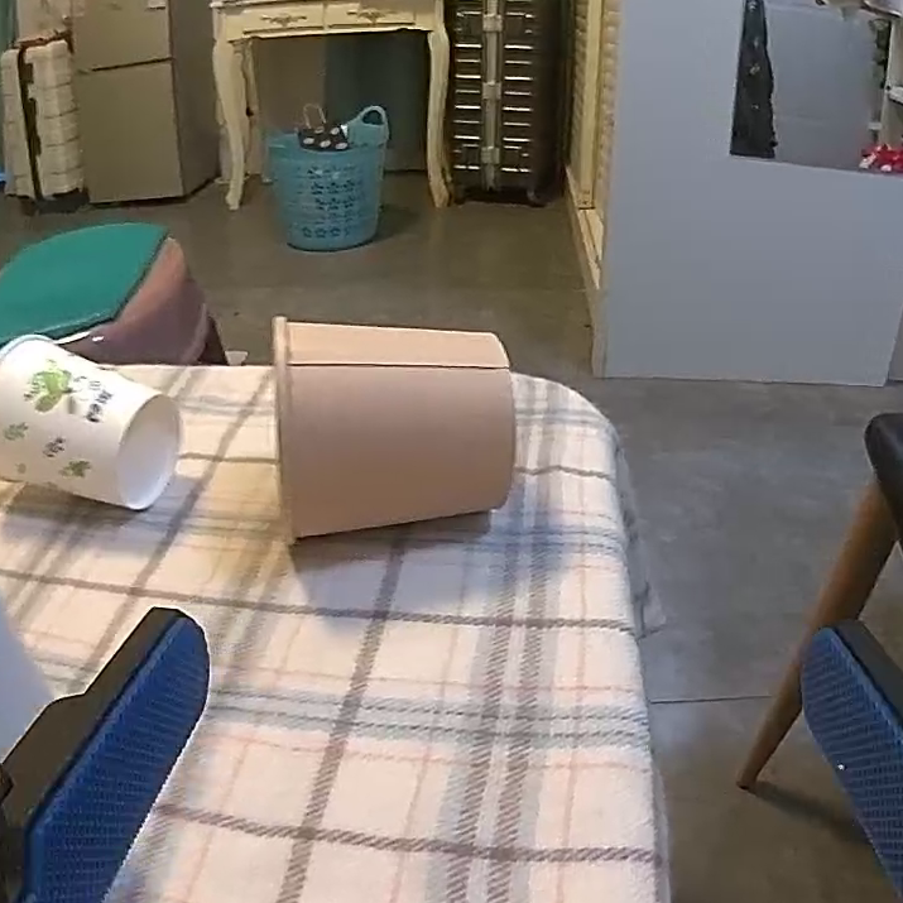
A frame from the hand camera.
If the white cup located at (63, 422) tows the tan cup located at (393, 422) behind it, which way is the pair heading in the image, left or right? left
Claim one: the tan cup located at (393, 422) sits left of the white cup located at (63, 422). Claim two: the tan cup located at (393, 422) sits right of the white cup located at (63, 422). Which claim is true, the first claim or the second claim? the second claim
